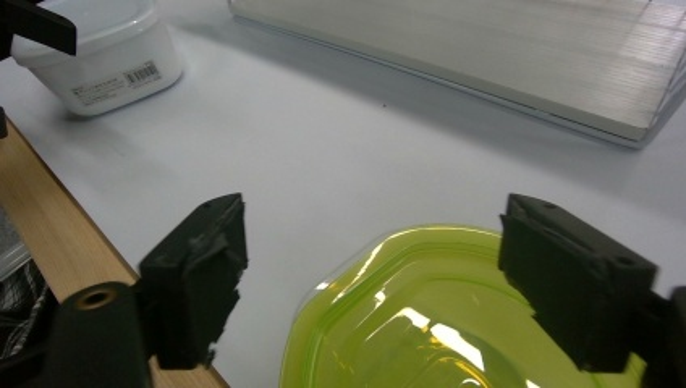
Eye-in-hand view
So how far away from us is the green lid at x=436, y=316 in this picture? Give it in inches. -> 6.7 inches
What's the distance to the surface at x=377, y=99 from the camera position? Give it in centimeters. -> 27.4 centimeters
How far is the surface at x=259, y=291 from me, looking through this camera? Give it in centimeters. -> 19.2 centimeters
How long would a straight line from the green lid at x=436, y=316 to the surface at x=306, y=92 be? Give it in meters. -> 0.202 meters
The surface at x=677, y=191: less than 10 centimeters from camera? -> no
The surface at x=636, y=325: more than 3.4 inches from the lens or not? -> no
